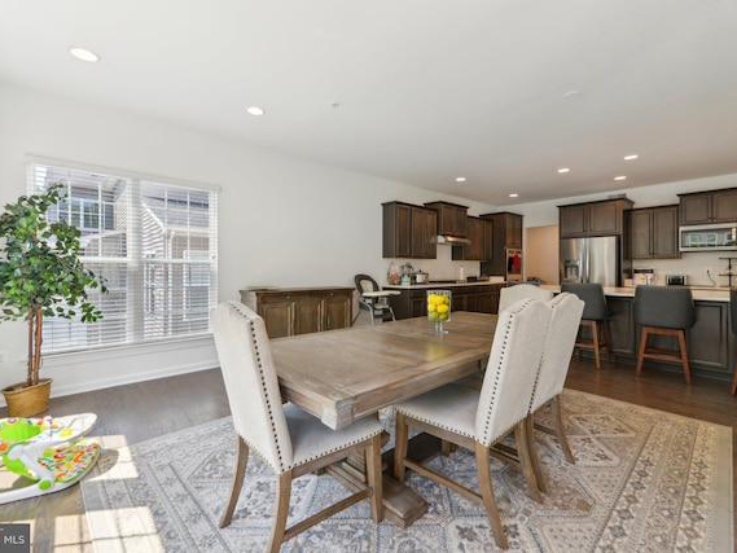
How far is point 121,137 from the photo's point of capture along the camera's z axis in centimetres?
328

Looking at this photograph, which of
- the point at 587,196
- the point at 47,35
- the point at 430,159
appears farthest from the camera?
the point at 587,196

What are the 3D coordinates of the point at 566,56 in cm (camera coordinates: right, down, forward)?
(133, -148, 242)

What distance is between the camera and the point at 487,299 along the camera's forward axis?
7.06m

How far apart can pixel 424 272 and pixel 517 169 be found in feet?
7.56

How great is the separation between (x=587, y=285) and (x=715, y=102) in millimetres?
1957

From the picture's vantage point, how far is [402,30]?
2.16 m

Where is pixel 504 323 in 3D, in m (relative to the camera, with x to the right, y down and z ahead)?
(0.54, 0.19, 1.44)

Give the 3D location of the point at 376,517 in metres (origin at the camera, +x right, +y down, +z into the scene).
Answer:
(0.03, 1.07, 1.57)

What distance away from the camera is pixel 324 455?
1.40m

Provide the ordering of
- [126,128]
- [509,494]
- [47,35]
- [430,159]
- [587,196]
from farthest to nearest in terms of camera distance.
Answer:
[587,196] → [430,159] → [126,128] → [47,35] → [509,494]

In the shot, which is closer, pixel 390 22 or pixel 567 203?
pixel 390 22

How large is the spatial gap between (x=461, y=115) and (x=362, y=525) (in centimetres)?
333

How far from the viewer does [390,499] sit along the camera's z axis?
1658 mm

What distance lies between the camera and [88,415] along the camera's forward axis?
2354 mm

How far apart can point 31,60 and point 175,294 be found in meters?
2.18

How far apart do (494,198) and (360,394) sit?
6.96 m

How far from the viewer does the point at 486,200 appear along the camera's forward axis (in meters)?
7.51

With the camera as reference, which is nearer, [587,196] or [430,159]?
[430,159]

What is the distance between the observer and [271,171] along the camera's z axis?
4.38m

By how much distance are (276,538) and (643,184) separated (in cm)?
750

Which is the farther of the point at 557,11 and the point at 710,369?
the point at 710,369

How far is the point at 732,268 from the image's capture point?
5.64 metres
